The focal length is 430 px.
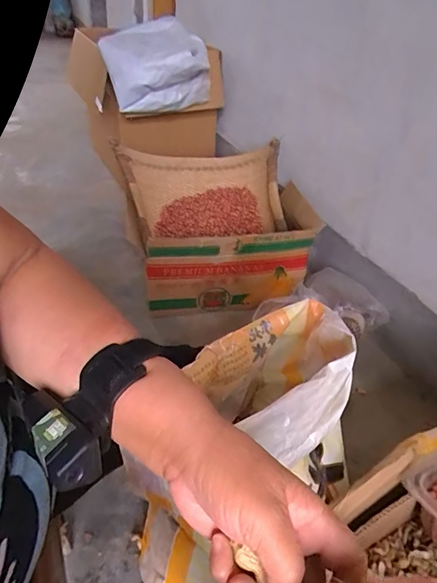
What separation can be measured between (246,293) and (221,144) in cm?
95.9

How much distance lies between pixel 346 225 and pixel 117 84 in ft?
3.081

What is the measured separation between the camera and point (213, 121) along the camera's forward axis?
1.753 meters

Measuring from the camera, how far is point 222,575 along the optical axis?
0.820ft

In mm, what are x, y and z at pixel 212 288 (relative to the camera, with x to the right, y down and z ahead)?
(-15, -8, 1155)

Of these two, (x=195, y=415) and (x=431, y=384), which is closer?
(x=195, y=415)

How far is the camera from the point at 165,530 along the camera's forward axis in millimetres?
611

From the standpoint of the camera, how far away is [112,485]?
800 mm

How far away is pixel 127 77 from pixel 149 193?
1.514ft

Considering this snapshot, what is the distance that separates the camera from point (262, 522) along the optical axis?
0.226 meters

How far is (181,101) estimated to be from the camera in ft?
5.102

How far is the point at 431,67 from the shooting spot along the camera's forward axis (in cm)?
87.9

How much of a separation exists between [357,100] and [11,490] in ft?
3.829

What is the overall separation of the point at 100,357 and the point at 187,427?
7.6 centimetres

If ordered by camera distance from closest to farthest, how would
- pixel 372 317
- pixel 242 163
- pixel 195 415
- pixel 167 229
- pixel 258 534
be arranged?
pixel 258 534, pixel 195 415, pixel 372 317, pixel 167 229, pixel 242 163

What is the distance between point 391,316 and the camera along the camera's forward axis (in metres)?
1.054

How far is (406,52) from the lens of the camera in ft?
3.010

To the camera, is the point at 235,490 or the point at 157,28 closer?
the point at 235,490

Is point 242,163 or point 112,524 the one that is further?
point 242,163

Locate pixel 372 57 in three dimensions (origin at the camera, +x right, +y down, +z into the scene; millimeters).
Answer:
(382, -581, 1056)

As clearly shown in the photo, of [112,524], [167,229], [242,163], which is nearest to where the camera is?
[112,524]

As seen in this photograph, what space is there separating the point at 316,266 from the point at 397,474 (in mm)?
799

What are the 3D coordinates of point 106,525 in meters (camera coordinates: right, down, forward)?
(-0.198, 0.412, 0.751)
